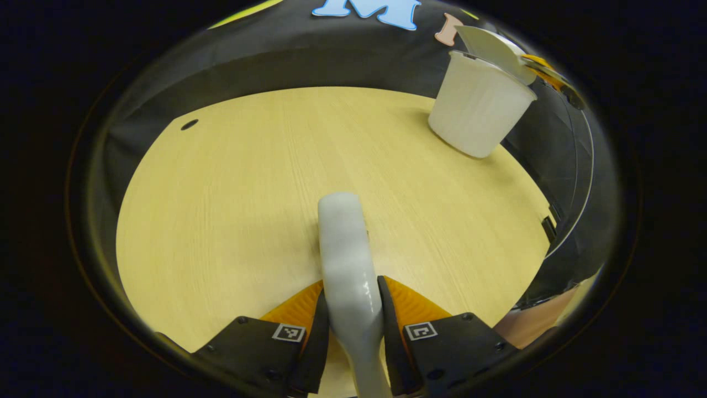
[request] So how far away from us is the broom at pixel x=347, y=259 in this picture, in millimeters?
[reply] about 118 millimetres
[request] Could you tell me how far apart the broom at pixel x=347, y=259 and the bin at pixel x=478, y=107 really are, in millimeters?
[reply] about 341 millimetres
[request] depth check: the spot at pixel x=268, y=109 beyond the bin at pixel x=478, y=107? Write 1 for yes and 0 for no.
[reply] 1
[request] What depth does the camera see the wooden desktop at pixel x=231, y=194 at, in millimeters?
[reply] about 183 millimetres
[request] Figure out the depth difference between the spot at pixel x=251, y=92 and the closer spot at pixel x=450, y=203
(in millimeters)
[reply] about 108 millimetres
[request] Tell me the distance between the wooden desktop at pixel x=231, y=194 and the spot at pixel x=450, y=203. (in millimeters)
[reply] about 300 millimetres
